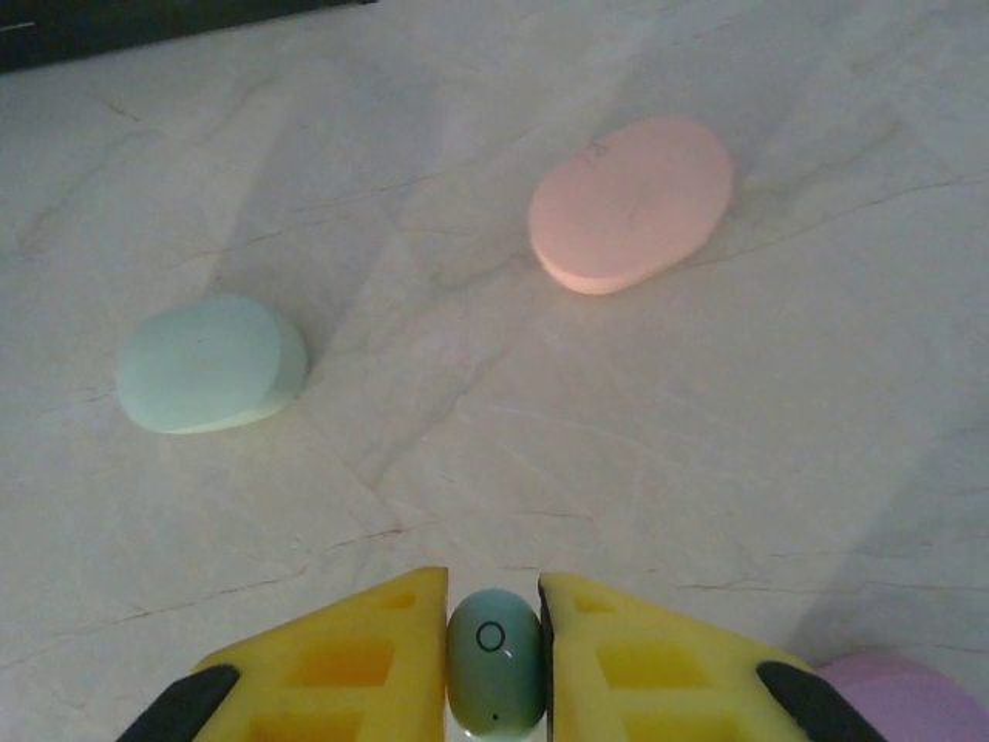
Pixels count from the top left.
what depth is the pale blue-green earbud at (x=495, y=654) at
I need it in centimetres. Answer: 8.0cm.
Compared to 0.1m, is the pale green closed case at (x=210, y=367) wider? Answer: No.
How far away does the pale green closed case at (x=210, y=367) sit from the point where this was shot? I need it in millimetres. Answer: 189mm.
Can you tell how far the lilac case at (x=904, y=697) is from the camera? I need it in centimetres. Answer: 14.5cm.
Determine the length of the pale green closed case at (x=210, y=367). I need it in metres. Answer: 0.062m.
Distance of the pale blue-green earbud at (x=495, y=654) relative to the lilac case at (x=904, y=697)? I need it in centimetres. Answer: 12.6cm.
